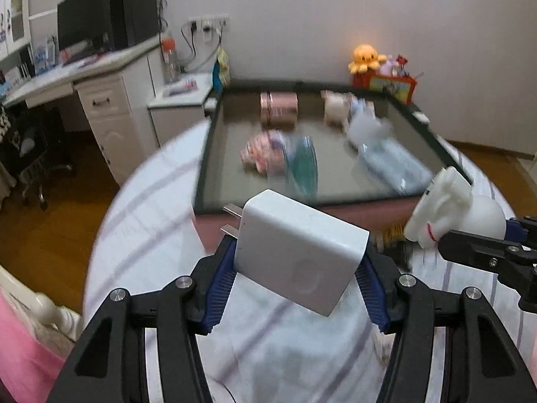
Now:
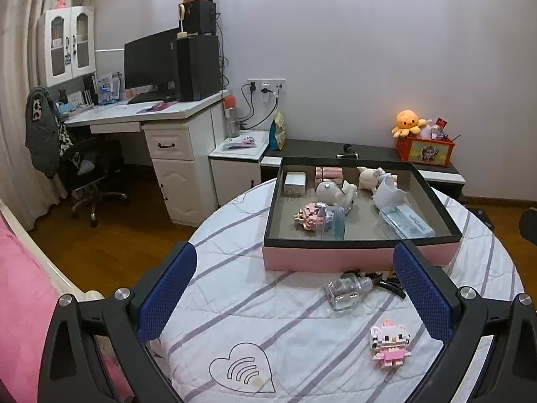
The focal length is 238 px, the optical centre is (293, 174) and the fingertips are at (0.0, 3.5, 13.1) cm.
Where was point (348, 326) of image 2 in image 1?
[341, 329]
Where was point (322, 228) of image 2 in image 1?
[283, 170]
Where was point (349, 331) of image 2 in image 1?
[344, 336]
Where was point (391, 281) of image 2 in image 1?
[390, 251]
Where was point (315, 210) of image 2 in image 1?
[270, 144]
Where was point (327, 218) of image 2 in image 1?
[287, 156]
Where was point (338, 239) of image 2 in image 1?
[307, 191]
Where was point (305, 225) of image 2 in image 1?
[259, 165]
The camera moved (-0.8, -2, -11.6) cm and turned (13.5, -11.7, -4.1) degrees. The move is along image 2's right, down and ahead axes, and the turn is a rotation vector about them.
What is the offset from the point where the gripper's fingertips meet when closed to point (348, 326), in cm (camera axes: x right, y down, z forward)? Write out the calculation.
In image 1: (341, 329)
Lens distortion: large, but it has little effect on this depth
Without the rotation = (341, 329) rotated by (-13.5, 11.7, 4.1) degrees = (395, 448)
Shift in y = 448 − 326 = 122 px
Pixels from centre = 448 − 174 = 274 px
Depth = (focal length × move down − pixels from centre × move ahead) / shift = (238 × (-2) − 274 × (-11.6)) / 122 = (-476 − (-3178.4)) / 122 = 2702.4 / 122 = 22.2 cm
Right of the camera ≈ 6.2 cm
Down from the camera ≈ 17.1 cm
Offset = (right, down, depth) − fingertips = (6.2, 17.1, 22.2) − (0.0, 3.5, 13.1) = (6.2, 13.6, 9.1) cm
Would closing now pinch that exact spot? no
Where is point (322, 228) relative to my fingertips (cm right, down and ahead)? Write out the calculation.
In image 1: (283, 170)
Lens distortion: small
Without the rotation = (283, 170) rotated by (-13.5, 11.7, 4.1) degrees = (331, 228)
Shift in x = 331 − 322 = 9 px, too small to triangulate
Depth by eye ≈ 34.7 cm
Right of the camera ≈ 4.4 cm
Down from the camera ≈ 8.1 cm
Offset = (right, down, depth) − fingertips = (4.4, 8.1, 34.7) − (0.0, 3.5, 13.1) = (4.4, 4.6, 21.6) cm
Would closing now pinch that exact spot? no
